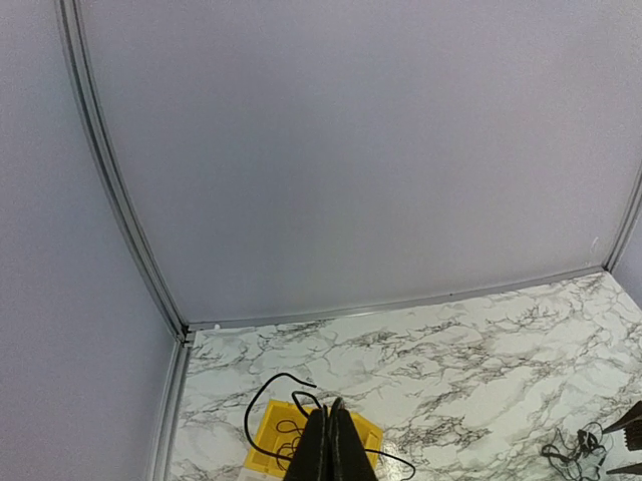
What distance separates pixel (334, 49) from the camera in centimeters? Digits only.
44.2
Need to know if pixel (383, 108) is further from the camera than pixel (433, 370). (Y/N)
N
In three-dimensional space, how far apart are pixel (334, 49) and pixel (311, 298) in centimeters? Digits only.
48.9
Which of pixel (102, 204) or pixel (356, 337) is the shorter distance from the camera?
pixel (102, 204)
How much distance separates the camera from pixel (311, 298) in centimeters? Digits only.
71.9
Tell me the distance between pixel (230, 425) and pixel (383, 108). Use centimeters. Digits only.
59.3
Estimate how far from the lens pixel (230, 425) is. Use centimeters. Digits only.
52.4
How far is pixel (102, 204) from pixel (433, 370) in centimeters? Digits only.
67.1
